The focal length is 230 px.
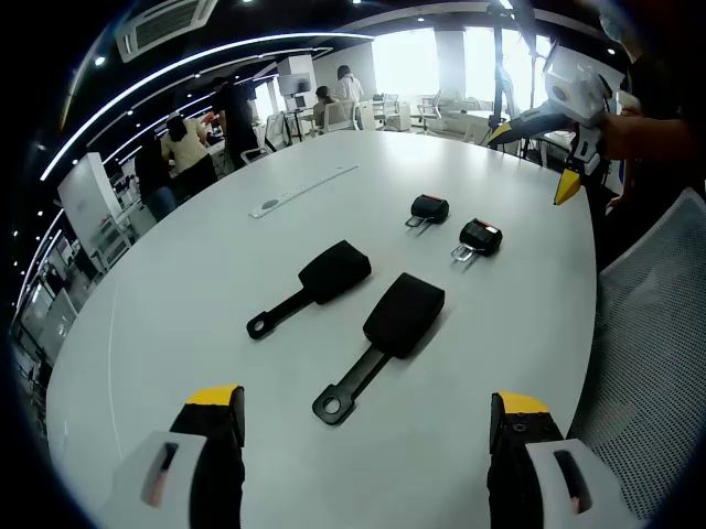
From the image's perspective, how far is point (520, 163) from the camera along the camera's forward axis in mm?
473

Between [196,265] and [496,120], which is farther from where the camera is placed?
[496,120]

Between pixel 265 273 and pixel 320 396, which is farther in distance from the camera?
pixel 265 273

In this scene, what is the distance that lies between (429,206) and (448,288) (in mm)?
136

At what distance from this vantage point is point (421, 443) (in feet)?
0.449

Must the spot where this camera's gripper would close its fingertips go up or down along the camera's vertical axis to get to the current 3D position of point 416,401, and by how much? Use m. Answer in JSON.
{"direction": "down", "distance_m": 0.034}

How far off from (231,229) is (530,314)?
0.460m

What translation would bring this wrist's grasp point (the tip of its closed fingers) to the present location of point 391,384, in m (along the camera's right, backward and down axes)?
(0.018, -0.057, 0.023)

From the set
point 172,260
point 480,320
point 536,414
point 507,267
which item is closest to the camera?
point 536,414

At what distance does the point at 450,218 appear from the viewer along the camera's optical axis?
30.7 cm

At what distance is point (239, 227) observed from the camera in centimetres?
36.3

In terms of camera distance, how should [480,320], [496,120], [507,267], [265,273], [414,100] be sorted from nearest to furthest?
[480,320] < [507,267] < [265,273] < [496,120] < [414,100]

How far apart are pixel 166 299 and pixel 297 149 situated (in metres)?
0.671

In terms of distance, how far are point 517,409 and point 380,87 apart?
15.254 feet

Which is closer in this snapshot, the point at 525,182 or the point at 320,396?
the point at 320,396

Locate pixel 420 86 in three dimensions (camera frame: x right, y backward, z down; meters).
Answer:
(0.943, -2.805, -3.265)

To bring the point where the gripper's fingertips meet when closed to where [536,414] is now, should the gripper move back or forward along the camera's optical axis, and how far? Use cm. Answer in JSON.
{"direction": "back", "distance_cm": 5.2}

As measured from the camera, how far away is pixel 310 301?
23.7 cm

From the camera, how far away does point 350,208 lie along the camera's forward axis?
351 mm

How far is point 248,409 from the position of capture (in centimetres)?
16.3

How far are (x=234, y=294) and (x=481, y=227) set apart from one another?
31.7cm

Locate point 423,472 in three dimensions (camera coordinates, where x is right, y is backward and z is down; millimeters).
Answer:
(42, -121, 136)

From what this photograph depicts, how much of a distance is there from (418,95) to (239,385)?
434.1cm

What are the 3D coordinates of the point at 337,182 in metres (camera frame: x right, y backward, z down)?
(-0.054, -0.433, -0.197)

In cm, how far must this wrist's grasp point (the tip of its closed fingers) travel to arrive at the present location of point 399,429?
6.4

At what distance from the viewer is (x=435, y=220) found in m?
0.303

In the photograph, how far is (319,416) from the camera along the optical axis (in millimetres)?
155
